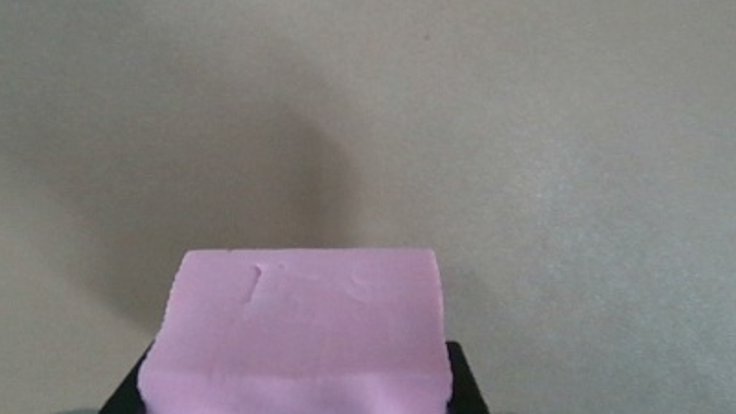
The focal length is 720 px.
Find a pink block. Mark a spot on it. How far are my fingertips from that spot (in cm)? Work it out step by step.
Where the fingertips would meet: at (305, 400), depth: about 16.4 cm
Pink block: at (297, 370), depth: about 12.9 cm
Ahead = object depth - fingertip depth = 12.9 - 16.4 = -3.5 cm
Right of the fingertips: about 0.1 cm
Down from the fingertips: about -1.9 cm
Distance = sqrt(ahead^2 + right^2 + down^2) = sqrt((-3.5)^2 + 0.1^2 + (-1.9)^2) = 4.0 cm
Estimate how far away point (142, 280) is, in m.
0.229
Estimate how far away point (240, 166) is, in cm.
22.4
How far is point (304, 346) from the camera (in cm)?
13.6
